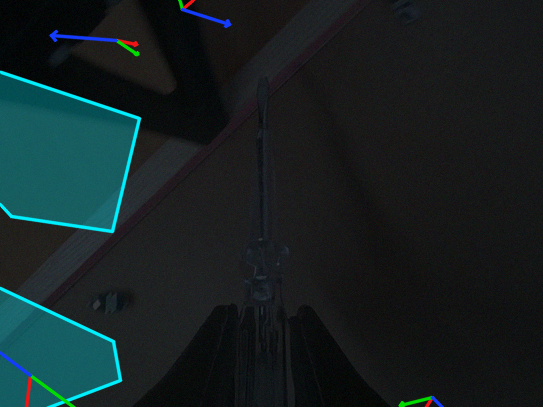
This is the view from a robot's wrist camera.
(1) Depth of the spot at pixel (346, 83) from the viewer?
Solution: 14.1 centimetres.
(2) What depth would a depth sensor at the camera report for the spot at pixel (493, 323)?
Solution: 12.1 centimetres.
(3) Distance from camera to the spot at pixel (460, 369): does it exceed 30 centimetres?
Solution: No.
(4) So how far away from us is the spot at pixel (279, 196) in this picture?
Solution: 14.4 centimetres.
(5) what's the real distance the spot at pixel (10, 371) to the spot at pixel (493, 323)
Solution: 22.4 centimetres.
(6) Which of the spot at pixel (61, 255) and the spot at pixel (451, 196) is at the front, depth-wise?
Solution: The spot at pixel (451, 196).
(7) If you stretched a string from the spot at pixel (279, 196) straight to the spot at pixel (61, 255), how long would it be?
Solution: 10.8 centimetres.
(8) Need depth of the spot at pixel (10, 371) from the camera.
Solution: 18.7 centimetres.
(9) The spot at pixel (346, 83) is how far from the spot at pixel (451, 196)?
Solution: 5.7 centimetres.
